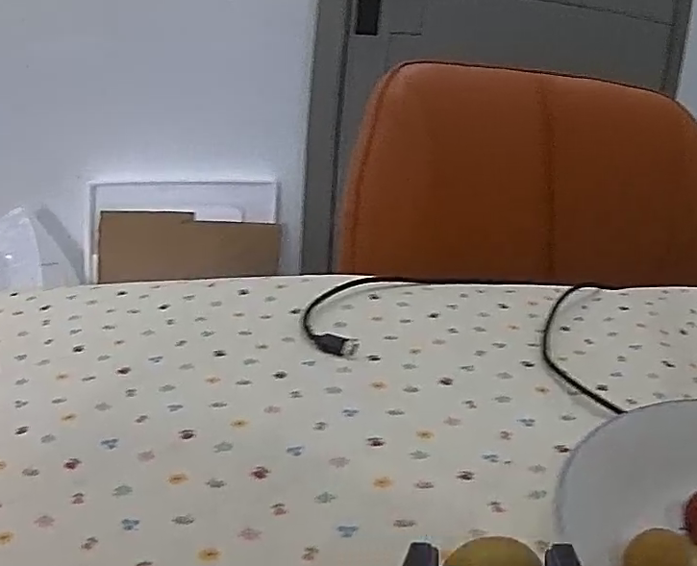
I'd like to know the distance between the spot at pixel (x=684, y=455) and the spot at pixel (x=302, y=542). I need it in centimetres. 16.5 cm.
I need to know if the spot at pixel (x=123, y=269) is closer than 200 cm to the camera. Yes.
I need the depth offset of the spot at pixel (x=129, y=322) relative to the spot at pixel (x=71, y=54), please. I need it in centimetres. -111.6 cm.
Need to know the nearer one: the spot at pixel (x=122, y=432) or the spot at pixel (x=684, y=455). The spot at pixel (x=684, y=455).
